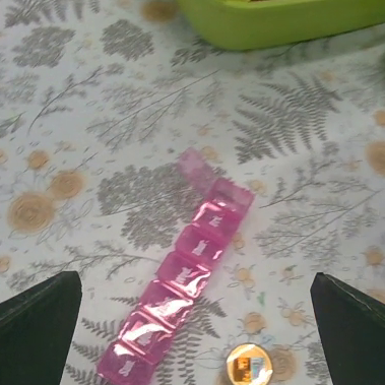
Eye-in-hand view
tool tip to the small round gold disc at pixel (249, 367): 19.2 cm
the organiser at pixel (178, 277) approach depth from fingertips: 10.0 cm
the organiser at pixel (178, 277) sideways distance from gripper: Left by 1.7 cm
